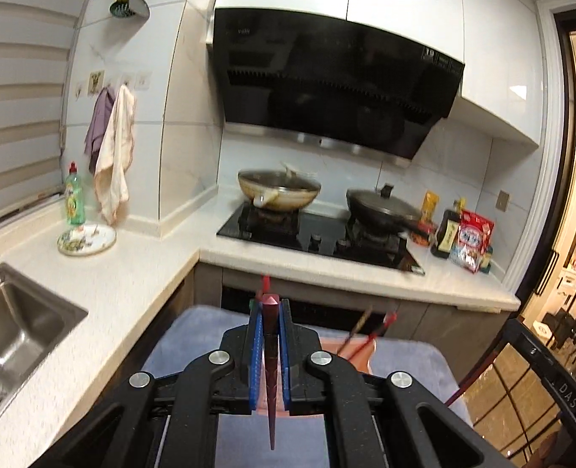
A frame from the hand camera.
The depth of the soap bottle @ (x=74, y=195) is 66.1 centimetres.
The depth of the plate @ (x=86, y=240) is 61.2 centimetres.
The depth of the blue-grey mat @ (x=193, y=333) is 50.8 centimetres.
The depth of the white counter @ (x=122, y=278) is 52.6 centimetres.
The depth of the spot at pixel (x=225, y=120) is 115.8 centimetres.
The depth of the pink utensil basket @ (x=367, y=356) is 38.9 centimetres.
